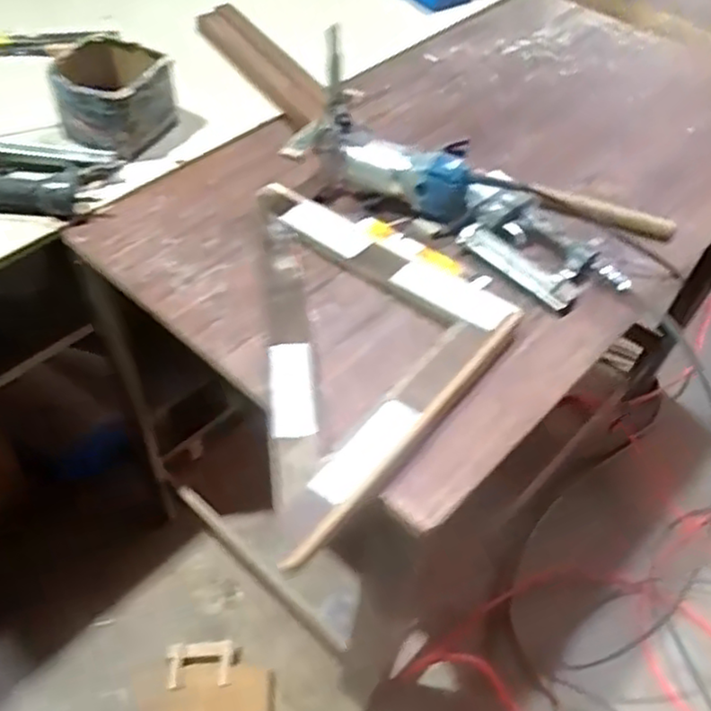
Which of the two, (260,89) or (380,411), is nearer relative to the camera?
(380,411)

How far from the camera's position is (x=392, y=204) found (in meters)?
1.026

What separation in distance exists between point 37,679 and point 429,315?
3.464 ft

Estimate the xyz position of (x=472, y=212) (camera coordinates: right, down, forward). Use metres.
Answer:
(0.164, -0.201, 0.997)

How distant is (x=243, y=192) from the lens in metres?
1.044

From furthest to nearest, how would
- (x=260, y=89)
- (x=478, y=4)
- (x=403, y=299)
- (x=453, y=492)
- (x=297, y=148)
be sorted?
(x=478, y=4) > (x=260, y=89) > (x=297, y=148) > (x=403, y=299) > (x=453, y=492)

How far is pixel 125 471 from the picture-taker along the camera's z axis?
1.505m

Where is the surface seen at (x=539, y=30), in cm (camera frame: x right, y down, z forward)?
(37.5, -66.5, 148.6)

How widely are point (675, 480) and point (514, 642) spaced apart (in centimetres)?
67.7

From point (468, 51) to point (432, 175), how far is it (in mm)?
591

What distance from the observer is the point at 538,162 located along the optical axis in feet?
3.941

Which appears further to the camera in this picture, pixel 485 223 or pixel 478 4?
pixel 478 4

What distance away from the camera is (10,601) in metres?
1.382

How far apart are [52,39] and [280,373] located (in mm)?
834

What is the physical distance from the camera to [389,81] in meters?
1.287

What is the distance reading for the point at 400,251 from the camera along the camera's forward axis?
973 millimetres

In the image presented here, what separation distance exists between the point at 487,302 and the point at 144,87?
1.918ft

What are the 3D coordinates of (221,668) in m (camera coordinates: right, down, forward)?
(-0.265, 0.616, 1.291)

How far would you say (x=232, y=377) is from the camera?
0.822 metres

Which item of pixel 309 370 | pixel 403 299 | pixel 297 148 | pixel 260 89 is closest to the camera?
pixel 309 370

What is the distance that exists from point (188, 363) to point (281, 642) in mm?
632

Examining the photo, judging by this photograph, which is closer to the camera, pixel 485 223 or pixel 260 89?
pixel 485 223

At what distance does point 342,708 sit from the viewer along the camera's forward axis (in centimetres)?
128.7
